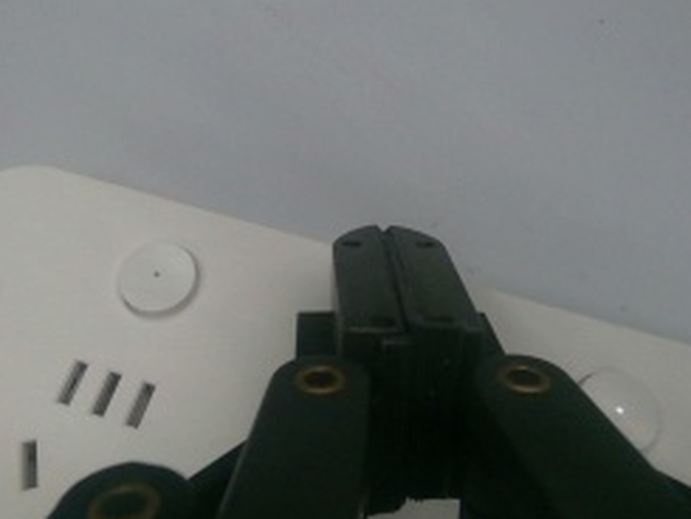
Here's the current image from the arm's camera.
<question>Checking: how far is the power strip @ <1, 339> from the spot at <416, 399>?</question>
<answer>7.6 cm</answer>
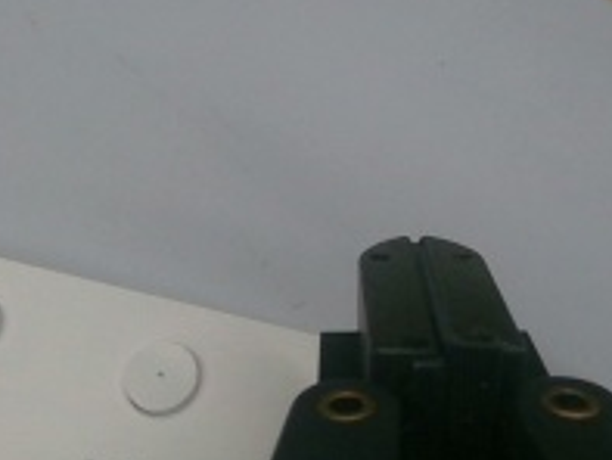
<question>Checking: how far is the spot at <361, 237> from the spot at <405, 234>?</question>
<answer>1.2 cm</answer>
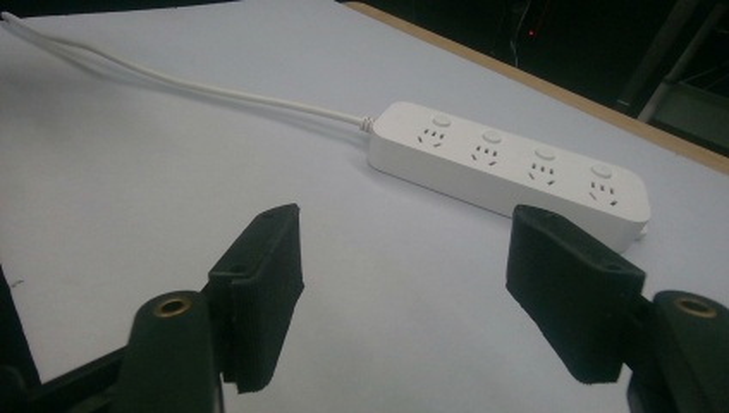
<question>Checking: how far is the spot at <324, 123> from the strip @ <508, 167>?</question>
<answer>16.4 cm</answer>
